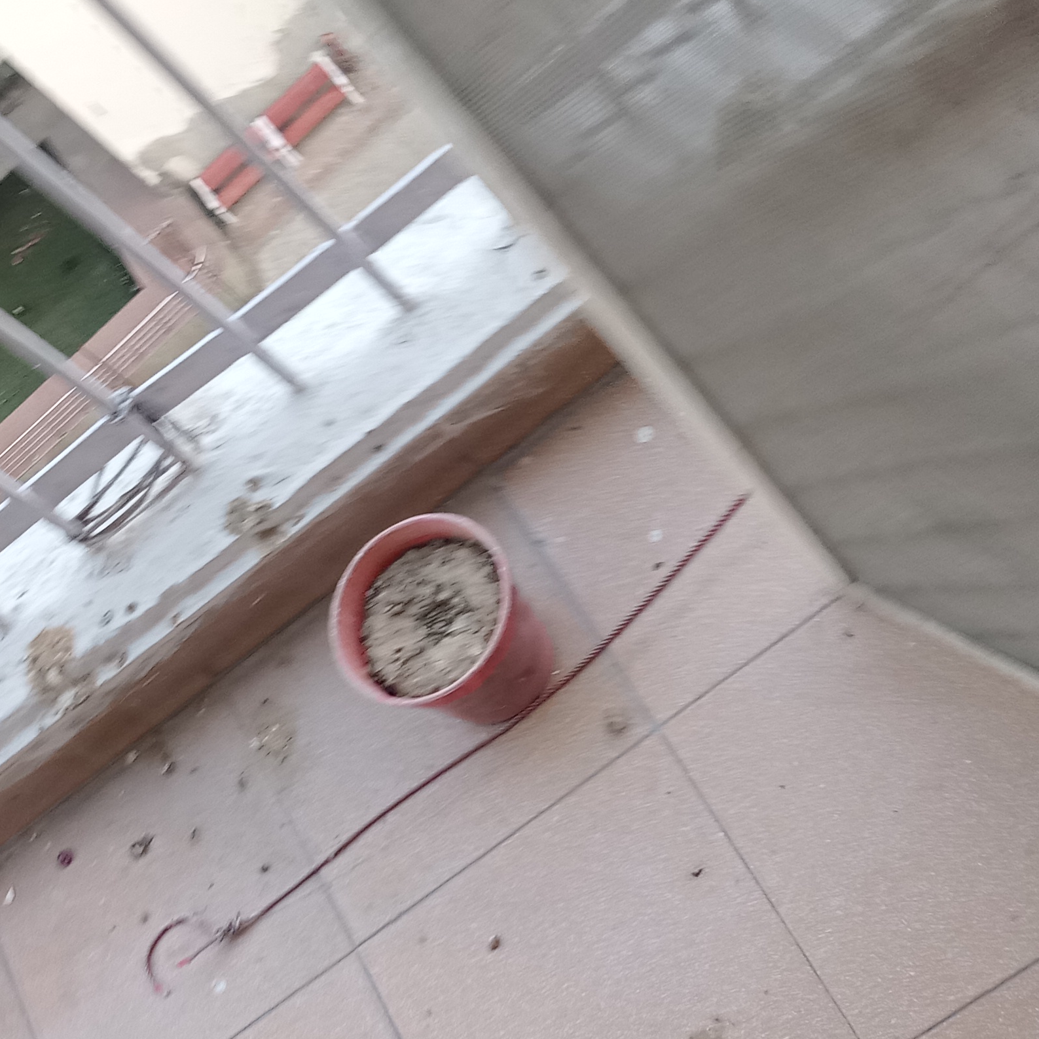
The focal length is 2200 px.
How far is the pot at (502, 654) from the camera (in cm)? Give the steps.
Edges: (328, 639), (549, 639)
Real span ~ 17.0 cm
Apparent span = 549 - 328 = 221 px
Depth = focal length * real span / apparent span = 2200 * 17.0 / 221 = 169.2 cm
